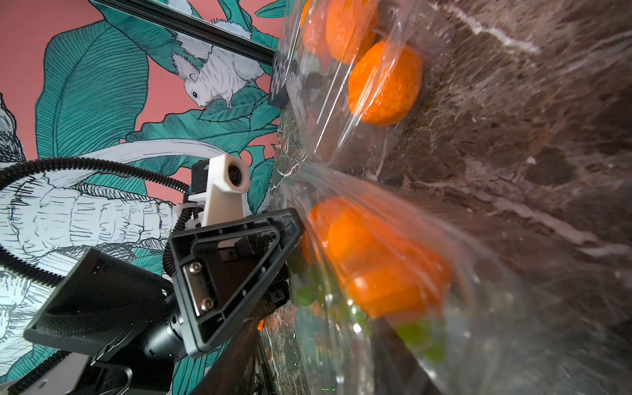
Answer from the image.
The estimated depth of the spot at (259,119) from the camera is 67.8 centimetres.
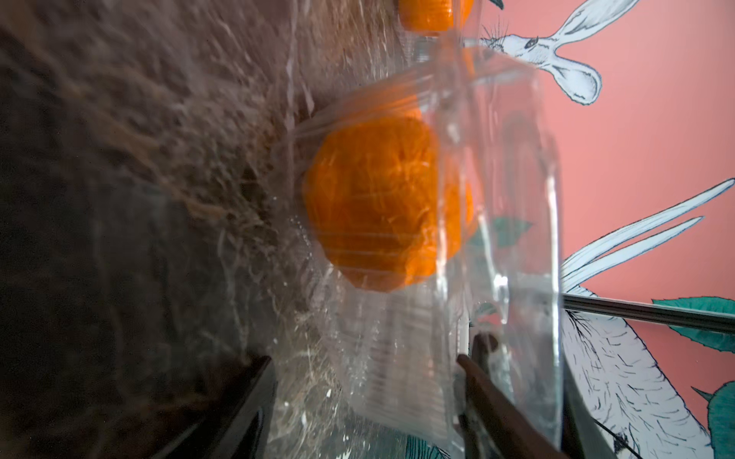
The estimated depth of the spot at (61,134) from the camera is 4.2 centimetres.
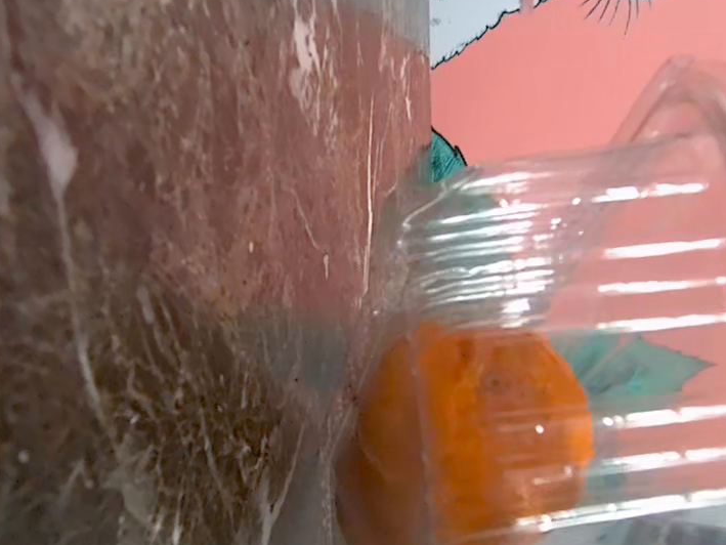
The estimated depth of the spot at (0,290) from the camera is 7.3 centimetres.
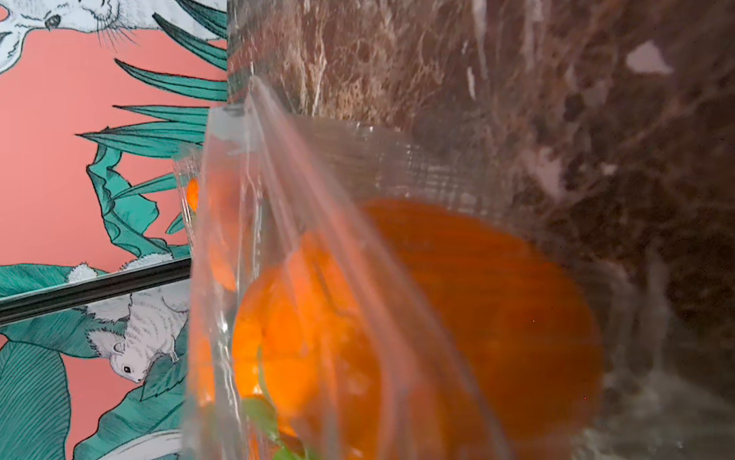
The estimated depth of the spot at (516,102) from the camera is 13.4 centimetres.
